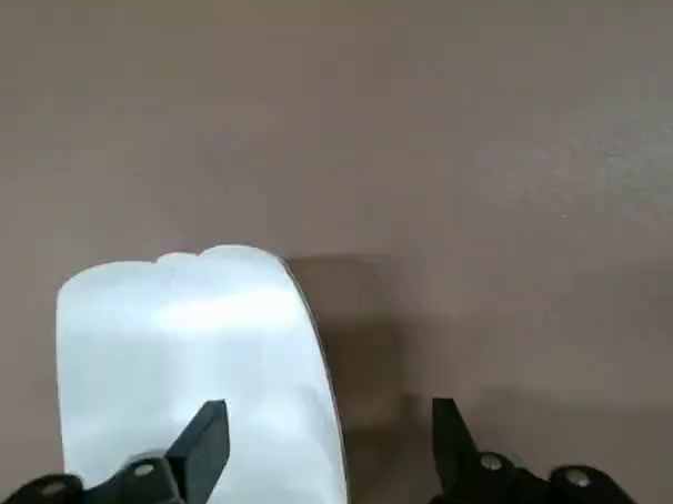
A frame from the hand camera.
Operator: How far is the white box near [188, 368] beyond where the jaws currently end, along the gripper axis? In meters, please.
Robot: ~0.015 meters
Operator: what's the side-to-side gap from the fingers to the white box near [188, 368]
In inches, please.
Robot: 2.3 inches to the left
